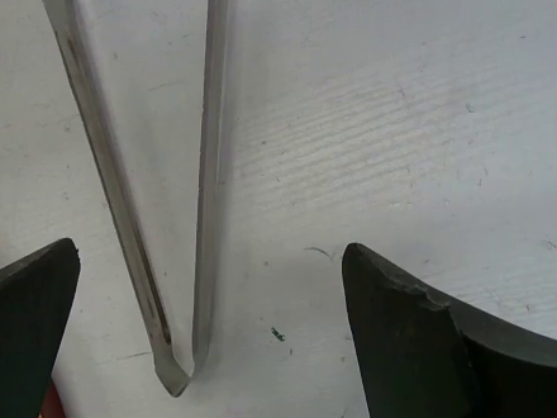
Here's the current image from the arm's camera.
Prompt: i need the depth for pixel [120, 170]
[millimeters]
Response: It's 257 mm away.

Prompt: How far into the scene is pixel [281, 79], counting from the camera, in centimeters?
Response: It's 24 cm away.

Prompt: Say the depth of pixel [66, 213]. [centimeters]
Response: Close to 26 cm.

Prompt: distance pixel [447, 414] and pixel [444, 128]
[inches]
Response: 6 in

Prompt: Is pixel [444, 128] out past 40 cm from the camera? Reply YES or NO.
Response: NO.

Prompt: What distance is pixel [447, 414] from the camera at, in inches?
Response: Close to 3 in.

